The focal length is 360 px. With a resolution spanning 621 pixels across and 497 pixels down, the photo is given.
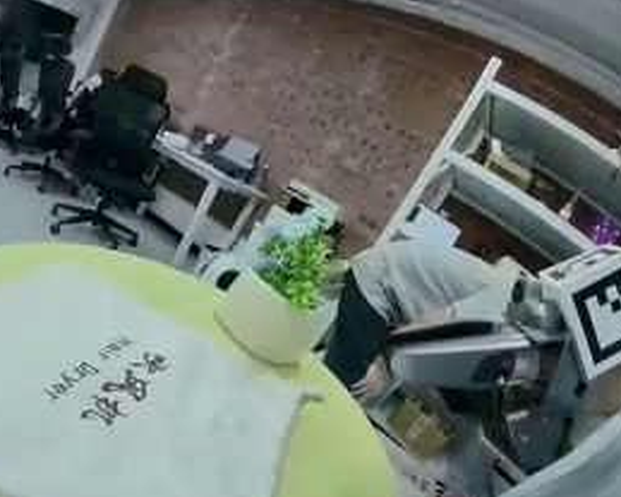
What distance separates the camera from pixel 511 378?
0.237m

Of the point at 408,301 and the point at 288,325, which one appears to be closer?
the point at 288,325

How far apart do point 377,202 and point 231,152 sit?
115.7 centimetres

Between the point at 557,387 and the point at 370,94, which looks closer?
the point at 557,387

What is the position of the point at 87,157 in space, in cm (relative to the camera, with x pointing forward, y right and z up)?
(216.9, -140.4, 68.2)

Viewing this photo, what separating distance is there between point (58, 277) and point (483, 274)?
1145 millimetres

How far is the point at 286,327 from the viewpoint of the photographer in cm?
41.1

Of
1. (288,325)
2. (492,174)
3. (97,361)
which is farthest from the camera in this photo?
(492,174)

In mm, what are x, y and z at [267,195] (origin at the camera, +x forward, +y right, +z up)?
(2984, -334, 425)

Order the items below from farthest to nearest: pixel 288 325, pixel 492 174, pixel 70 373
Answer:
pixel 492 174 > pixel 288 325 > pixel 70 373

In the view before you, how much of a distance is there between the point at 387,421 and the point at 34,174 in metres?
3.571

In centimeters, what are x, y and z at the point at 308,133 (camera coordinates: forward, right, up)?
(294.3, -0.3, 89.1)

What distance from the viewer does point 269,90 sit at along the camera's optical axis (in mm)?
3140

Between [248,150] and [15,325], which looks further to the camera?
[248,150]

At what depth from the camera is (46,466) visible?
12.5cm

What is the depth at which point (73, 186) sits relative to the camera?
3.066 metres

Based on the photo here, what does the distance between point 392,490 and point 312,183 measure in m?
2.647

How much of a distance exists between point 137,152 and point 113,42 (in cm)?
290.4

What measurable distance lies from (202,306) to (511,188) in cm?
168.4

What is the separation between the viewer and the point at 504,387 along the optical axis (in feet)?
0.790

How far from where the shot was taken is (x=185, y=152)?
2744mm

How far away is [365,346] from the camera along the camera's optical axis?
1.238m

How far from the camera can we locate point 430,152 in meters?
2.569
